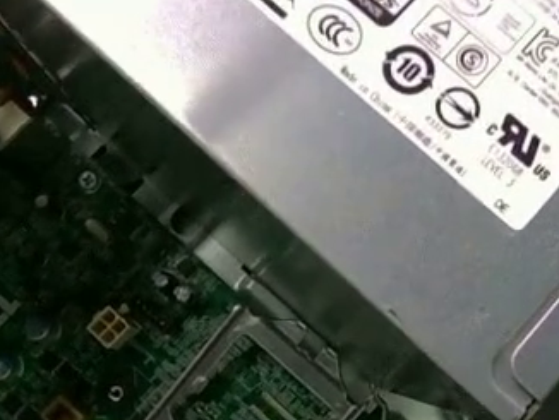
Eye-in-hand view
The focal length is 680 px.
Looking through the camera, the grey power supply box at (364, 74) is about 9.0 centimeters away.
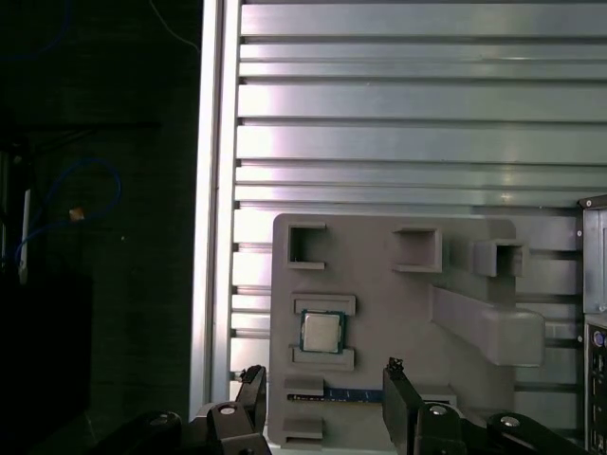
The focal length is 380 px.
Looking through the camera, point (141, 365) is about 123.5 centimeters away.
